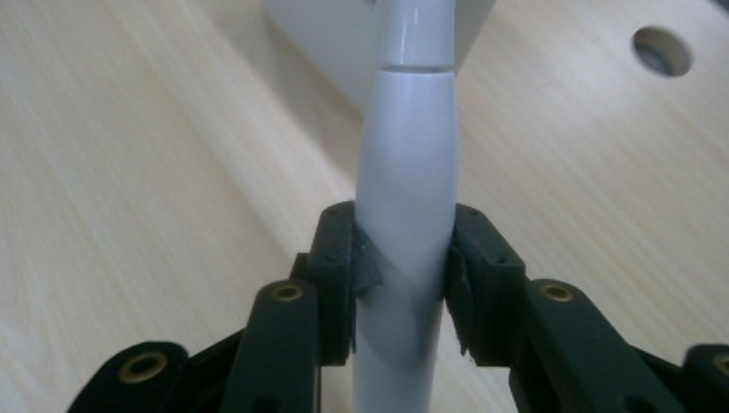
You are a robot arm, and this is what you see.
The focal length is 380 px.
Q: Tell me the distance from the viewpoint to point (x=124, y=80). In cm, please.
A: About 24.4 centimetres.
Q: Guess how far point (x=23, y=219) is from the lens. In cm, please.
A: About 20.9 centimetres.
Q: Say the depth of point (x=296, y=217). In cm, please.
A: About 22.5 centimetres.
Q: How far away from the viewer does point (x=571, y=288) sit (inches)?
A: About 2.8 inches.
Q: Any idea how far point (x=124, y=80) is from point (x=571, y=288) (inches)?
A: About 11.0 inches.
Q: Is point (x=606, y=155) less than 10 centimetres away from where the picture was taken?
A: No.
